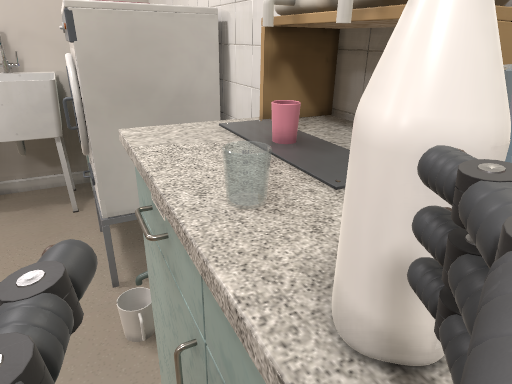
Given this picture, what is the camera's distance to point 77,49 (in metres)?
1.295

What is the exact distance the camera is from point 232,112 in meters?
1.611

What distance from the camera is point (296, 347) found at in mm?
241

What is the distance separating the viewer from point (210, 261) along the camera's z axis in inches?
13.07

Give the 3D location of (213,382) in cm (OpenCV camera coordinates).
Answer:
(-5.7, 25.6, 48.0)

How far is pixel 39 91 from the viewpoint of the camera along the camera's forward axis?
80.47 inches

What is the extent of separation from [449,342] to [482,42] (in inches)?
5.39

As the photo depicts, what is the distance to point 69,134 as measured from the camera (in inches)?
107.47

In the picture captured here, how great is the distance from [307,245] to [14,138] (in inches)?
90.08

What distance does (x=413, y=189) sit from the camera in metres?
0.180

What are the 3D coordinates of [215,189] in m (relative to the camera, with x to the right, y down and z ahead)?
(-0.056, -0.003, 0.491)

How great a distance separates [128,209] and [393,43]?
155.6 cm

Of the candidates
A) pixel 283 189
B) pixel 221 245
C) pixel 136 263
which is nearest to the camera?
pixel 221 245

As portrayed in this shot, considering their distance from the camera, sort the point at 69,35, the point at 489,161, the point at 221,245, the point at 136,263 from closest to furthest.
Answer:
1. the point at 489,161
2. the point at 221,245
3. the point at 69,35
4. the point at 136,263

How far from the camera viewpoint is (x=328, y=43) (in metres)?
0.912

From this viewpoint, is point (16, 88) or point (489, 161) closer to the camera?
point (489, 161)

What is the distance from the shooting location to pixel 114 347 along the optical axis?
53.72 inches

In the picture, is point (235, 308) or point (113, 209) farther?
point (113, 209)

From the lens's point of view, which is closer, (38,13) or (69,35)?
(69,35)

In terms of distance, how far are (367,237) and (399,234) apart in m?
0.018

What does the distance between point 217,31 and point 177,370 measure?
1.348 metres

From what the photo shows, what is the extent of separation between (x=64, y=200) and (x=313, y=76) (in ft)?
7.493

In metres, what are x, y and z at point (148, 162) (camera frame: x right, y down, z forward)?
(-0.179, -0.049, 0.593)
